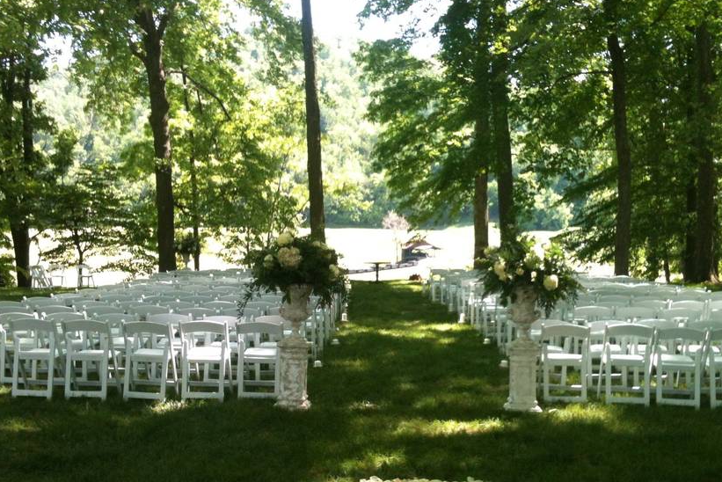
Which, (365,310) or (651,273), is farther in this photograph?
(651,273)

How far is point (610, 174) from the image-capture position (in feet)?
92.3

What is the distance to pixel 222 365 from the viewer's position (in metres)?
8.70

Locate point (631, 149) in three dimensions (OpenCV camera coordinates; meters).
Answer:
(9.31, -3.13, 28.04)

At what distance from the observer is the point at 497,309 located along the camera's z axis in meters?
12.2

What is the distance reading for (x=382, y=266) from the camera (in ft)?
166

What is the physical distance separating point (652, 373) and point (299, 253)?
5.07 m

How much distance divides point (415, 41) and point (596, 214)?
917 centimetres

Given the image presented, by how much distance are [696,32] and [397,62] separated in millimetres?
11262

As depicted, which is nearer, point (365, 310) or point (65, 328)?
point (65, 328)

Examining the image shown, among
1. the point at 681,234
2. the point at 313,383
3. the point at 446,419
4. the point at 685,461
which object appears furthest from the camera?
the point at 681,234

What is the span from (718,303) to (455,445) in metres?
6.20

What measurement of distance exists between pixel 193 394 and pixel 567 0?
1502 cm

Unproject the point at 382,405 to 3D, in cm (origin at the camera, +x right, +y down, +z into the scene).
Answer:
(23, 173, 861)

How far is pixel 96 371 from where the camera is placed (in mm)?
10547

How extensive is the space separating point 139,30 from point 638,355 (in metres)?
15.3

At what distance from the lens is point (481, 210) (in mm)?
29992

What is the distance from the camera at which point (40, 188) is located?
87.6 ft

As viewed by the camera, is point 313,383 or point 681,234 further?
point 681,234

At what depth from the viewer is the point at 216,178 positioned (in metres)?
29.7

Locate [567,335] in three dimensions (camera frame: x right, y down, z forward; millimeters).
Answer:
(2192, 1003, 8636)

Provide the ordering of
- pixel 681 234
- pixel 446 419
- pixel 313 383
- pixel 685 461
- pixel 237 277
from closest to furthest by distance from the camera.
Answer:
pixel 685 461 < pixel 446 419 < pixel 313 383 < pixel 237 277 < pixel 681 234

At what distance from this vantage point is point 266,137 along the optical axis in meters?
31.9
